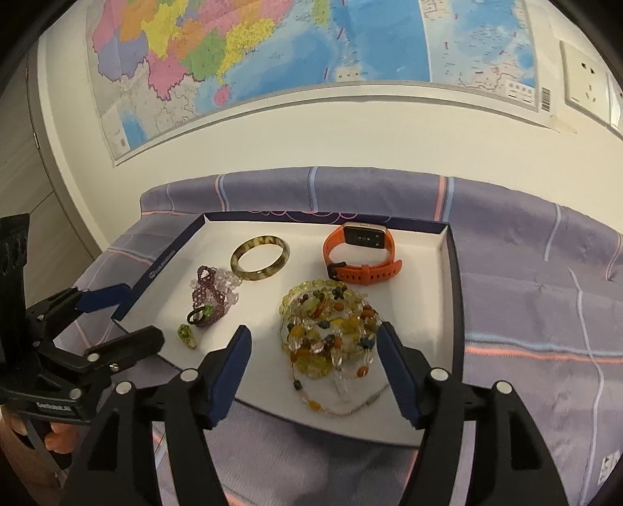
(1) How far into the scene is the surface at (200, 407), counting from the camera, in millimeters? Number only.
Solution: 61
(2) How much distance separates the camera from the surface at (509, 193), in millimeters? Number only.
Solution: 203
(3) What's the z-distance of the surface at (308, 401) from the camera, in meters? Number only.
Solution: 0.138
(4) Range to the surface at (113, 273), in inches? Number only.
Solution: 11.3
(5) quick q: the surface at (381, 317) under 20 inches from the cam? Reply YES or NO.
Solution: YES.
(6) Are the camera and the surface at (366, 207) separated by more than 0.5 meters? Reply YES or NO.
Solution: NO.
